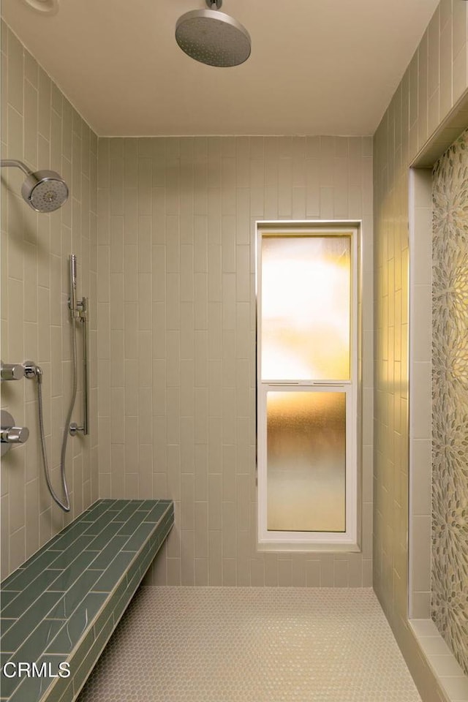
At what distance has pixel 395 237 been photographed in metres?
2.03

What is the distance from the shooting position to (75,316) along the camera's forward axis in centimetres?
215

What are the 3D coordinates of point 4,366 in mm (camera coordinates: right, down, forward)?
(-775, 53, 1542)

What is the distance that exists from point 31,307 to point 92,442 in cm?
90

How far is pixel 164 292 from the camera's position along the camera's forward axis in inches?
98.3

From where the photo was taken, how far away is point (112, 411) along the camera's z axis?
2523 millimetres

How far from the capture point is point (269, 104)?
2.14 meters

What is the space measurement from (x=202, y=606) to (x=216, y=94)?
245 centimetres

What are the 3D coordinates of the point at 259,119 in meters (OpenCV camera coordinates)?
(0.13, -1.15, 2.28)

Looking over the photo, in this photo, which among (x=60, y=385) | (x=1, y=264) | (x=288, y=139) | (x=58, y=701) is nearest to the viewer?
(x=58, y=701)

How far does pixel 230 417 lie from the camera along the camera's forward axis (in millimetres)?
2480

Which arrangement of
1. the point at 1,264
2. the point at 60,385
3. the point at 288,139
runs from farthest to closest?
the point at 288,139
the point at 60,385
the point at 1,264

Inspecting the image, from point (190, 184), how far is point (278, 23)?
991 millimetres

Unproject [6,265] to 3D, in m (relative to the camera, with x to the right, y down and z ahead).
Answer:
(-0.81, -0.30, 1.64)

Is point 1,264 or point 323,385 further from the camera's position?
point 323,385

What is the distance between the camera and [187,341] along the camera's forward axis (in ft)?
8.18

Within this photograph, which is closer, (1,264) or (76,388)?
(1,264)

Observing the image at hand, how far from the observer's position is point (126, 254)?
251 cm

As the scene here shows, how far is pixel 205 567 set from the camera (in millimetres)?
2484

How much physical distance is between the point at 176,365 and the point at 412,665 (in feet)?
5.53

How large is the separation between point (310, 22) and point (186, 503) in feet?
7.33

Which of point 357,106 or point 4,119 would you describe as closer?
point 4,119

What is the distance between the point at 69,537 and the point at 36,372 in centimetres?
76
